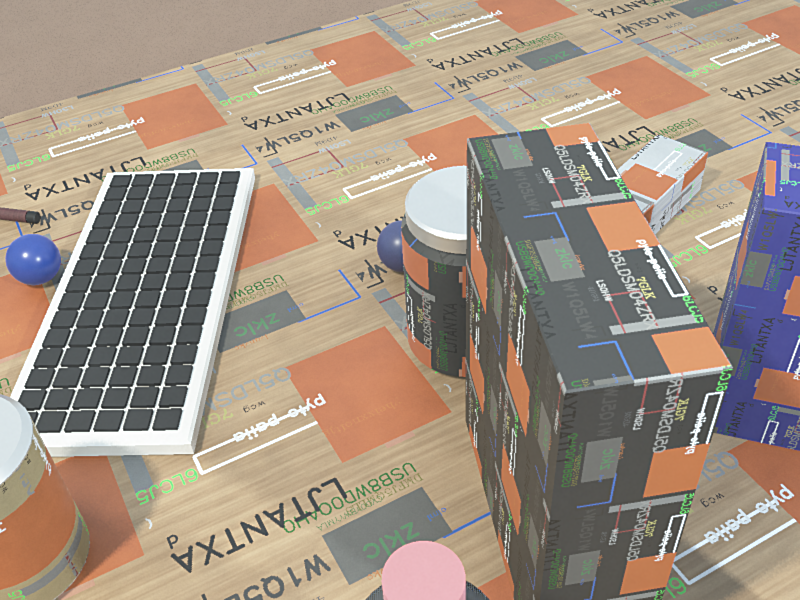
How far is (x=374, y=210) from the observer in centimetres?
74.7

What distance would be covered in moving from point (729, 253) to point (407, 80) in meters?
0.378

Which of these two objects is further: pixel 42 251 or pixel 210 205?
pixel 210 205

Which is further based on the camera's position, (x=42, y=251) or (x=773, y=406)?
(x=42, y=251)

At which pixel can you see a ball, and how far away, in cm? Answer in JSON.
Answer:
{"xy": [33, 259], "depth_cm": 67.0}

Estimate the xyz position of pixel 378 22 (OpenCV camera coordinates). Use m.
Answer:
(-0.024, -0.312, 1.001)

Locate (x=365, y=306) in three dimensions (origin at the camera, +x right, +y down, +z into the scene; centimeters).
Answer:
(-2.6, 0.5, 66.2)

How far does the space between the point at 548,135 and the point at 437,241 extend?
0.392 feet

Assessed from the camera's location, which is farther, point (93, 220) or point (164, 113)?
point (164, 113)

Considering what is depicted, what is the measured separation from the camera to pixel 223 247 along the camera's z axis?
69.8 centimetres

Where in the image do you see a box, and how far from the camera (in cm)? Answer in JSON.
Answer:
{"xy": [580, 370], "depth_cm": 31.8}

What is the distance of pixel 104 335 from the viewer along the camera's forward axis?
2.059 feet

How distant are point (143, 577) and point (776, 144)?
16.80 inches

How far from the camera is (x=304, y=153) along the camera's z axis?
815 millimetres

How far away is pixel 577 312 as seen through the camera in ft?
1.113

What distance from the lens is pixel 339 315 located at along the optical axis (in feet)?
2.152

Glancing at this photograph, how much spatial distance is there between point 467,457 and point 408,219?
0.153 metres

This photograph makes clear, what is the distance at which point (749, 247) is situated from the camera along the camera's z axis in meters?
0.468

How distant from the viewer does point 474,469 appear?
550mm
